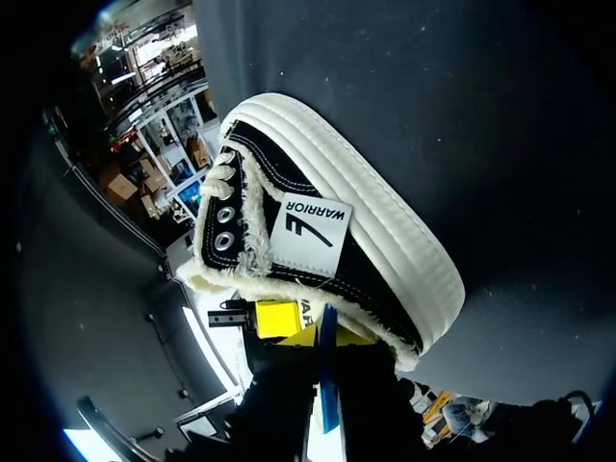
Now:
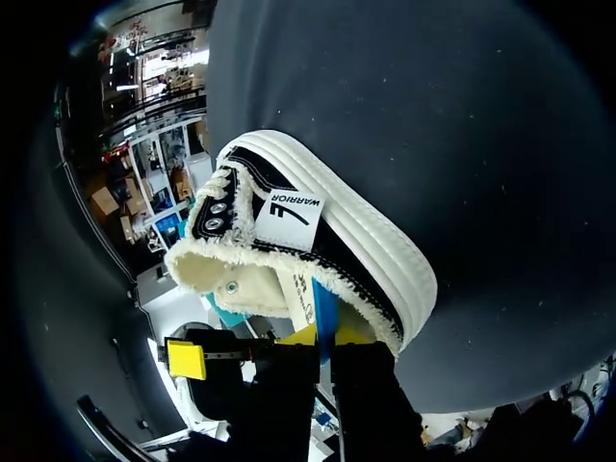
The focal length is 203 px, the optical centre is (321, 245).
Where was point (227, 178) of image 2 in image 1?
[231, 165]
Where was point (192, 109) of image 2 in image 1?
[197, 79]
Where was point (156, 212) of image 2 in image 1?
[177, 183]
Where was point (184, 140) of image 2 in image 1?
[194, 110]
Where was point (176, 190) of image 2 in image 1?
[194, 158]
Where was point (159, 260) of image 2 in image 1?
[186, 229]
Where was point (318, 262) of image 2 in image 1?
[343, 295]
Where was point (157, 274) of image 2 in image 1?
[186, 243]
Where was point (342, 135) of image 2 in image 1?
[367, 100]
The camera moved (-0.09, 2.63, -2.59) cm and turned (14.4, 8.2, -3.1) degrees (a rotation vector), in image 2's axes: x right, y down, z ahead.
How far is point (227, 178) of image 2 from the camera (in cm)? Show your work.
In image 1: (231, 165)
Lens distortion: too large to triangulate
Estimated depth ≈ 13.8 cm
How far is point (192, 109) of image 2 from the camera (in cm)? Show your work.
In image 1: (197, 79)
Lens distortion: too large to triangulate
Estimated depth ≈ 177.0 cm
